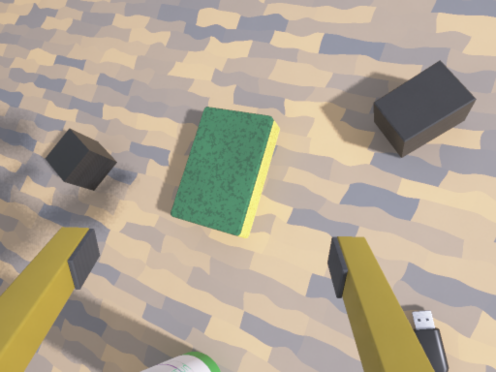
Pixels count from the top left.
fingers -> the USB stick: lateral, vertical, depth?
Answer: right 13.2 centimeters, then down 13.6 centimeters, then forward 7.2 centimeters
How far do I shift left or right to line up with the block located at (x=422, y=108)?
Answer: right 13.0 centimeters
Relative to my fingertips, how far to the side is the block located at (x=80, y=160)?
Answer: left 15.5 centimeters
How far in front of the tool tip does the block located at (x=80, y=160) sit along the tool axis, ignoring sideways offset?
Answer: 22.2 centimeters
